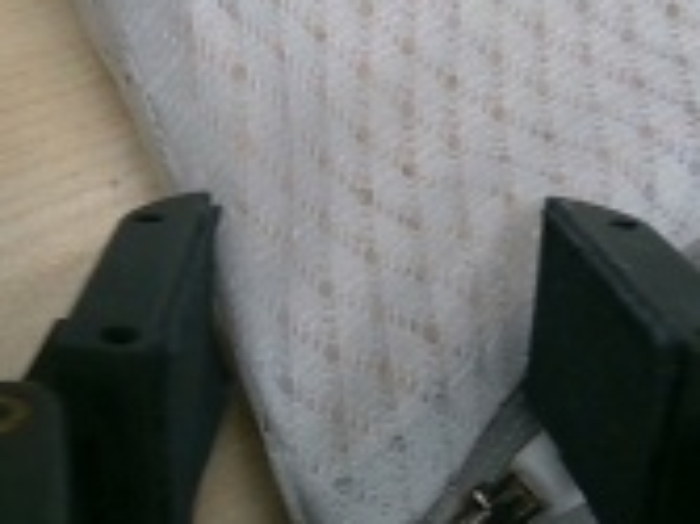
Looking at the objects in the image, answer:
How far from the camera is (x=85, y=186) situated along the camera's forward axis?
0.380ft

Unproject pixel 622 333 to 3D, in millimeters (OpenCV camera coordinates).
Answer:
(24, 6, 81)

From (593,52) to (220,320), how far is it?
60mm

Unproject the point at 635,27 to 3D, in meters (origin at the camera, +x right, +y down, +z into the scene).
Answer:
(0.037, -0.031, 0.121)

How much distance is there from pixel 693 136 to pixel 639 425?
4.8 cm

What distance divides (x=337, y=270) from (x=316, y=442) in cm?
1.9

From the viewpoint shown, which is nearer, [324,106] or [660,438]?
[660,438]

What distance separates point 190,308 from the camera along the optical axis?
83mm

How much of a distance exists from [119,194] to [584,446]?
0.206 ft

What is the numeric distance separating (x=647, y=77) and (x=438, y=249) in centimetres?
3.8

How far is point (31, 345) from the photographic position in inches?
4.22

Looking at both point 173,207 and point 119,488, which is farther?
point 173,207

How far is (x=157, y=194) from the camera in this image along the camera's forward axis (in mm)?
106

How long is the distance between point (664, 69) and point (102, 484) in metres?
0.086

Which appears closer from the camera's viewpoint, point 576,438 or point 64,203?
point 576,438

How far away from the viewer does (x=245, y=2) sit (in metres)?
0.111

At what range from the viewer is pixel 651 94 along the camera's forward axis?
0.378 feet

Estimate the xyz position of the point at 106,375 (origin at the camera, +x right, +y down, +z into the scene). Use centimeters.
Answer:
(-2.0, 0.9, 7.3)

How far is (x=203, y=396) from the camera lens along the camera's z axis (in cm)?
8.6

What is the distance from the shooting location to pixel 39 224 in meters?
0.113

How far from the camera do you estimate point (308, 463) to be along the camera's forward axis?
91mm
